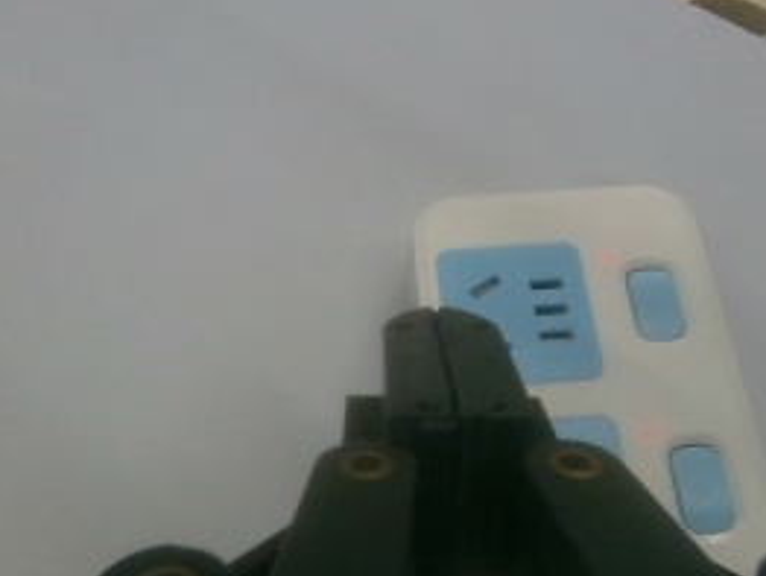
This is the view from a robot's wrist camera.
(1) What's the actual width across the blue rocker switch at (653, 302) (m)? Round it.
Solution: Looks like 0.01 m.
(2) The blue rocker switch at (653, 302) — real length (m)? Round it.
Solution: That's around 0.02 m.
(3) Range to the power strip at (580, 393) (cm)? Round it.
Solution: Roughly 14 cm from the viewpoint.
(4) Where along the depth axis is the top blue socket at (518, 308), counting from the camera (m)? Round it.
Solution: It's 0.15 m away.
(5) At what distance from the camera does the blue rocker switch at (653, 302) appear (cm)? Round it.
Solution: 15 cm.
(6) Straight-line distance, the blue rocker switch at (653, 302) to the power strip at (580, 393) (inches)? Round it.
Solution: Somewhere around 1 in.
